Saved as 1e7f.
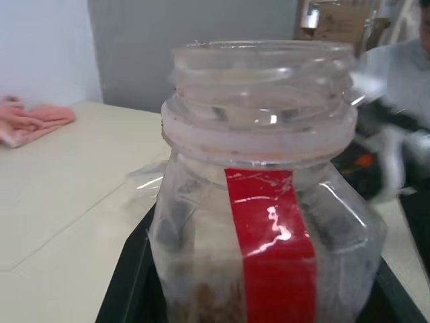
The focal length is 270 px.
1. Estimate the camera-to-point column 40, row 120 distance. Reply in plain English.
Depth: 53.3 centimetres.
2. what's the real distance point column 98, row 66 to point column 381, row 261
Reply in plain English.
~86.4 centimetres
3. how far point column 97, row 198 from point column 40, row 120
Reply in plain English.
Somewhere around 29.9 centimetres.
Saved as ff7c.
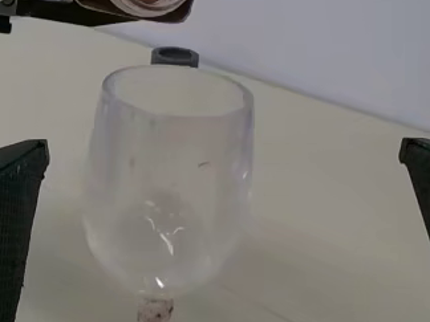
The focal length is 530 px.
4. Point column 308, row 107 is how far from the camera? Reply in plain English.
Around 65.2 centimetres.
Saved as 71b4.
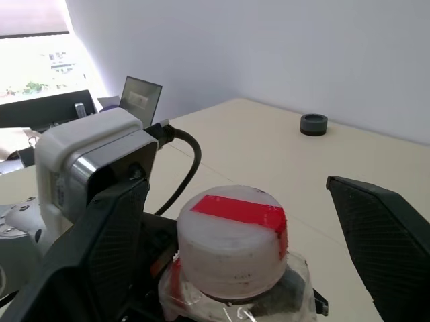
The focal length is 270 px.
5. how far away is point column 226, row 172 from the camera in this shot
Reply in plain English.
Close to 48.3 centimetres.
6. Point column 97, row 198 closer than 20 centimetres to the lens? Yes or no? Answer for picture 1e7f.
No.
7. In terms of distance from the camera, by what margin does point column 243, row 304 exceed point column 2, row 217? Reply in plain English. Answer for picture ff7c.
The gap is 26.3 centimetres.
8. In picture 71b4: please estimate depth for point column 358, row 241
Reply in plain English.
That's 8.2 centimetres.
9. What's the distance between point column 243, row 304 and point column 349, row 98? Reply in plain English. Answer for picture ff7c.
That's roughly 38.1 centimetres.
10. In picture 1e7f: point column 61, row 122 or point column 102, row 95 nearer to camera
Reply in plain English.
Point column 61, row 122 is closer.
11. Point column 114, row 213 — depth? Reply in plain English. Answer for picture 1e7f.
Roughly 33.2 centimetres from the viewpoint.
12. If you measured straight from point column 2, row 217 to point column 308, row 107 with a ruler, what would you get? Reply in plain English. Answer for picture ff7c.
Looks like 59.9 centimetres.
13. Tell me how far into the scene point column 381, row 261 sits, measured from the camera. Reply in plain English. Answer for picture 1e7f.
6.6 centimetres from the camera.
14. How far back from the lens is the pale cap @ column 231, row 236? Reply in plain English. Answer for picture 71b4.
It's 7.7 centimetres away.
